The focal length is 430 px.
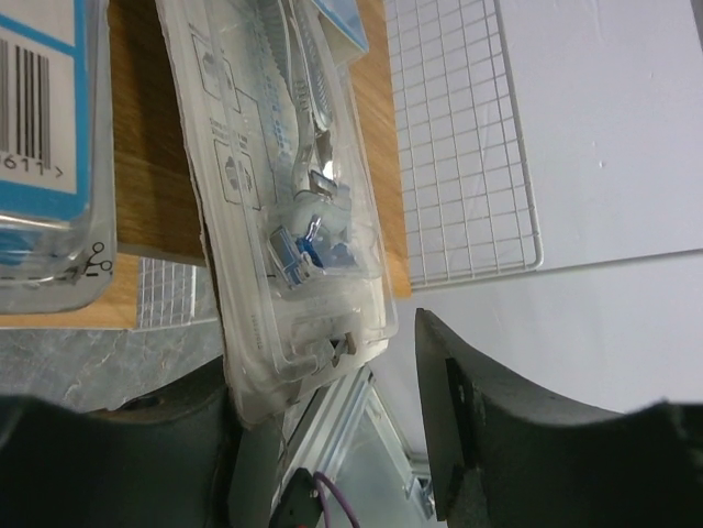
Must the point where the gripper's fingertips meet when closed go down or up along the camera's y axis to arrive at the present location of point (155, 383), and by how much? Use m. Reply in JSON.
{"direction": "down", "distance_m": 0.083}

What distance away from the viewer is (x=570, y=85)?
0.385 metres

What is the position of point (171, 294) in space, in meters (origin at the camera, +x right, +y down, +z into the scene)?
(-0.144, 0.022, 0.333)

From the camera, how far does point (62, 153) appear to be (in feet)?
0.233

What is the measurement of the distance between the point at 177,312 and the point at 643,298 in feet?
1.581

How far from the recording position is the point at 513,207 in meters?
0.220

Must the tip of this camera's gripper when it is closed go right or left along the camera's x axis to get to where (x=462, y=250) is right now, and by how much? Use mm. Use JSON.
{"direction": "right", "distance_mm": 57}

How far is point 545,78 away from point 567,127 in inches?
1.99

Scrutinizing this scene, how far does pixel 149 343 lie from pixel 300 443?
9.52 inches

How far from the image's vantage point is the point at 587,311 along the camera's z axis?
20.09 inches

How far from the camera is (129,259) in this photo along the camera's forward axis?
34.9 centimetres

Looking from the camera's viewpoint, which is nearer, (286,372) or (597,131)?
(286,372)

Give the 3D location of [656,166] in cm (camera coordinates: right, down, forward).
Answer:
(28.0, -9.3, 40.0)

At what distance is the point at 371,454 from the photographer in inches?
26.29

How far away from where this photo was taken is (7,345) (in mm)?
281

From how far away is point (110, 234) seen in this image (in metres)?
0.086

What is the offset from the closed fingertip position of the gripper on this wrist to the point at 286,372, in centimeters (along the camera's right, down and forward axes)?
(-1.5, 0.5, -5.2)

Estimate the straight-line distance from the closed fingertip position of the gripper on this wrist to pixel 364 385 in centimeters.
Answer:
55.2

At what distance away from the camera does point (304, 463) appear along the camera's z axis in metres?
0.524

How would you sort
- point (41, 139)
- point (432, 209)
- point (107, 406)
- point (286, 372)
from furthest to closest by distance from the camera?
point (107, 406), point (432, 209), point (286, 372), point (41, 139)

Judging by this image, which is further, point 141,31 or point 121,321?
point 121,321

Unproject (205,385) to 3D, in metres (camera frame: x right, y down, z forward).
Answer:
(-0.030, 0.023, 0.084)

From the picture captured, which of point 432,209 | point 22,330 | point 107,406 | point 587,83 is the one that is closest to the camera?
point 432,209

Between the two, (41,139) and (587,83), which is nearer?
(41,139)

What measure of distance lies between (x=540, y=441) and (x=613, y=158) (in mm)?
442

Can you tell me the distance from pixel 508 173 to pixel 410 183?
0.053 metres
